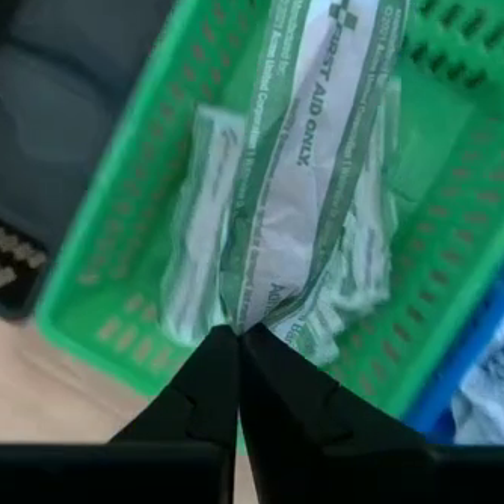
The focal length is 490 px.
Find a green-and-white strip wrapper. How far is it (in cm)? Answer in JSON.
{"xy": [192, 314], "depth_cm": 18.1}
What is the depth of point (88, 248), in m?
0.156
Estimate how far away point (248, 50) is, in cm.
18.6
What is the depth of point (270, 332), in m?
0.100
